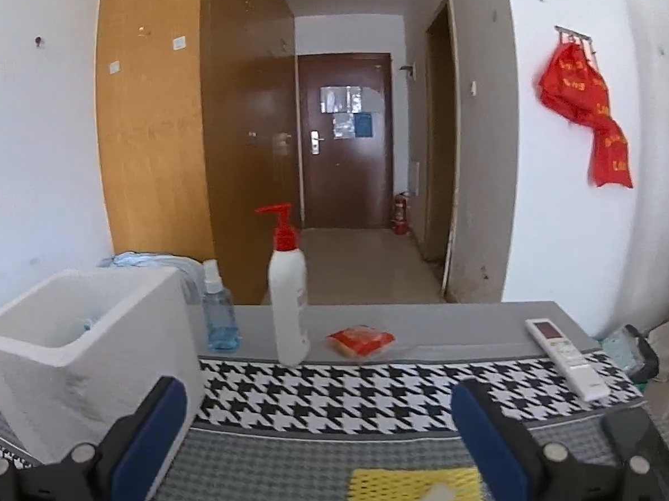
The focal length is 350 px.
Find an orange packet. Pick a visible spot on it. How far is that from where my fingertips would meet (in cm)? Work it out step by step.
Where the fingertips would meet: at (320, 379), depth ≈ 12.9 cm
Orange packet: at (363, 340), depth ≈ 43.6 cm
Forward = object depth - fingertip depth = 43.6 - 12.9 = 30.7 cm
Right of the fingertips ≈ 5.7 cm
Down from the fingertips ≈ 3.6 cm
Straight-line distance = √(forward² + right² + down²) = √(30.7² + 5.7² + 3.6²) = 31.4 cm
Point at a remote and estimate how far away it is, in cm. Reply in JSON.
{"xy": [568, 357], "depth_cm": 35.9}
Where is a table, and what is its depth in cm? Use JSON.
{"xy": [458, 323], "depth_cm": 50.3}
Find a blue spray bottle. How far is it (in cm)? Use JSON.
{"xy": [219, 312], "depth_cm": 44.7}
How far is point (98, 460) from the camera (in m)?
0.06
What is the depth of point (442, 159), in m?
2.47
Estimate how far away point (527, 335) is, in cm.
45.4
